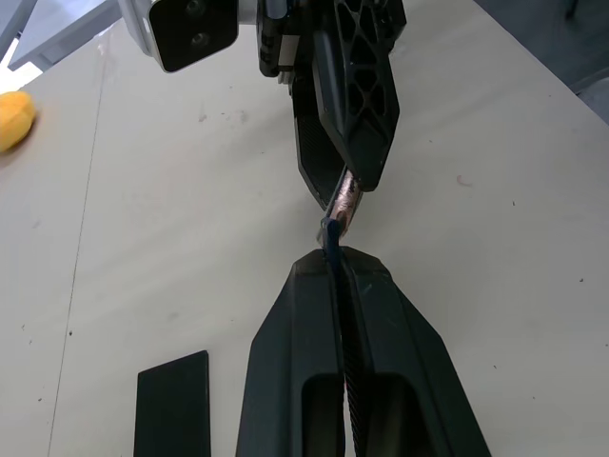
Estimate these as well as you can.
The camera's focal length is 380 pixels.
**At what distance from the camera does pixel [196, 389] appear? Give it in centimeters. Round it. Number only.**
25

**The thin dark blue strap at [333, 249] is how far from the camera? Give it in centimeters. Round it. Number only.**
9

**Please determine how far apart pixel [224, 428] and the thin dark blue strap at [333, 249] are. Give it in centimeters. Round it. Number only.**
19

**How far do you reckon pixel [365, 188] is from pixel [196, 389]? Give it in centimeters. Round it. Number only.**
21

